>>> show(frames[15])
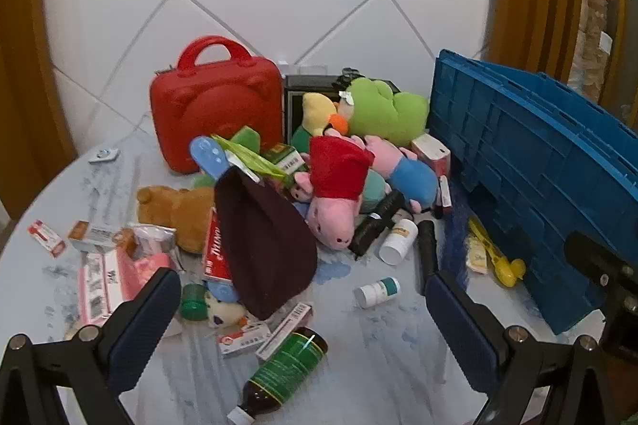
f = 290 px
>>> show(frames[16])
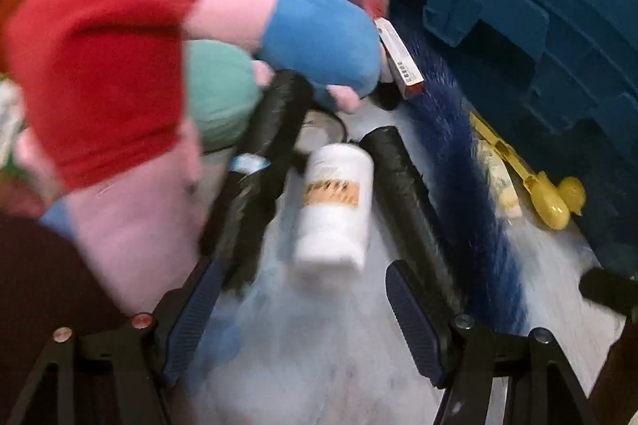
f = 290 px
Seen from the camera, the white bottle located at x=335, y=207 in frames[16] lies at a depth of 16 cm.
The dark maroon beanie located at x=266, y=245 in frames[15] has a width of 18 cm.
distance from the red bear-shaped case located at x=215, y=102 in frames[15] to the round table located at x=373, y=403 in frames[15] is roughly 59 cm
